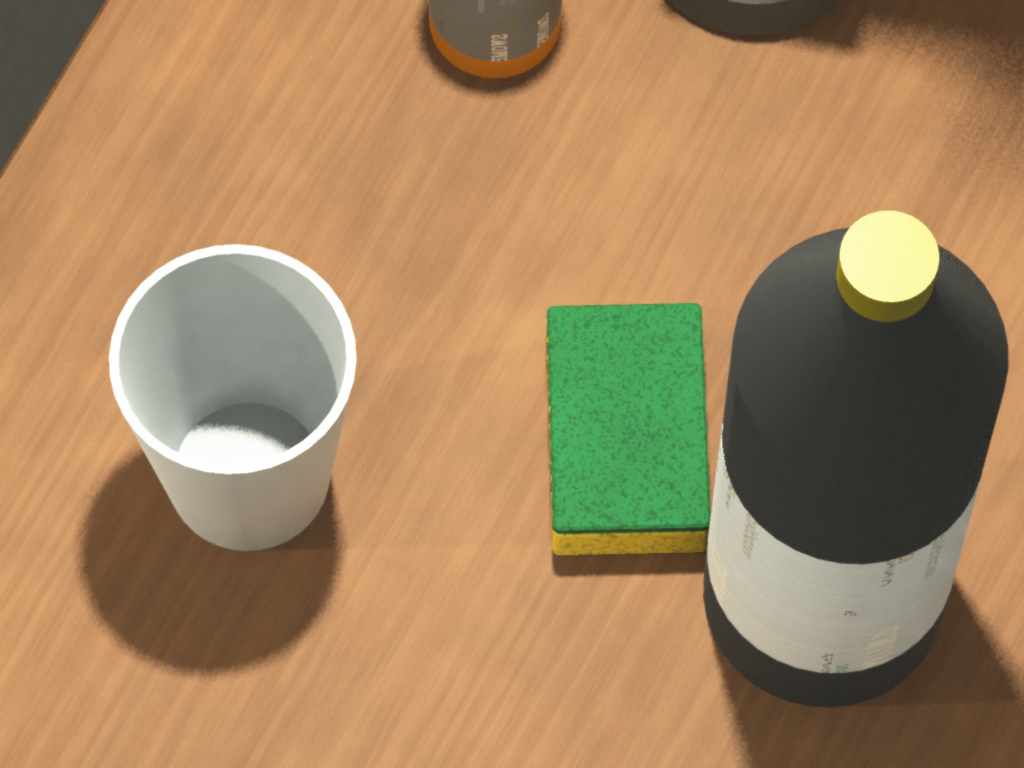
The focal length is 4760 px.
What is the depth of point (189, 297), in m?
1.673
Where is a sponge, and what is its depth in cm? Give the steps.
Pixel: (627, 429)
Edge pixels: (624, 304), (631, 553)
Apparent size = sqrt((631 - 624)^2 + (553 - 304)^2) = 249 px
Real size: about 9.1 cm
Depth = focal length * real size / apparent size = 4760 * 9.1 / 249 = 174.0 cm
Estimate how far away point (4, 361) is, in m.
1.762
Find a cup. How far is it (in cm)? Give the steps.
Pixel: (236, 389)
Edge pixels: (143, 448), (352, 333)
Apparent size = sqrt((352 - 143)^2 + (448 - 333)^2) = 239 px
Real size: about 8.2 cm
Depth = focal length * real size / apparent size = 4760 * 8.2 / 239 = 163.3 cm
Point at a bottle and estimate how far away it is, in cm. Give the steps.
Pixel: (850, 459)
Edge pixels: (721, 432), (978, 483)
Apparent size = sqrt((978 - 721)^2 + (483 - 432)^2) = 262 px
Real size: about 8.5 cm
Depth = focal length * real size / apparent size = 4760 * 8.5 / 262 = 154.4 cm
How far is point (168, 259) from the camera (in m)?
1.777
